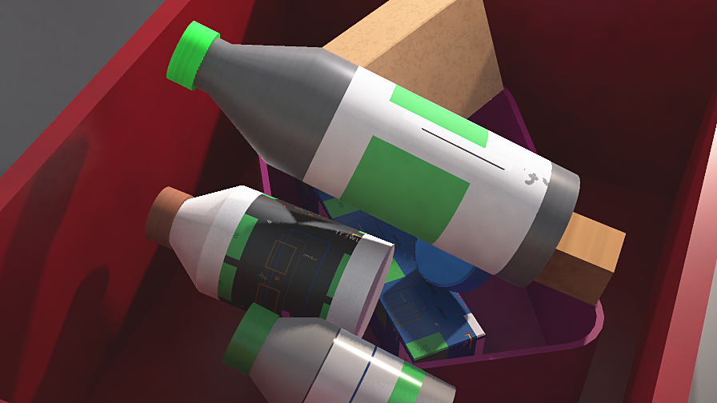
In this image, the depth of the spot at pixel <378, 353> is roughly 0.439 m.
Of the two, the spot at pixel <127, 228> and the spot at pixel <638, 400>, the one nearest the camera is the spot at pixel <638, 400>.
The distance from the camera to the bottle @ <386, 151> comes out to 0.453 m.
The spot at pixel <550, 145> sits 0.684 m from the camera.
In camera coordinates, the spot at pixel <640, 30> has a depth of 0.599 m.
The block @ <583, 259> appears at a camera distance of 0.484 m.
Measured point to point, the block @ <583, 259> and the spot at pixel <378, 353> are 0.115 m apart.
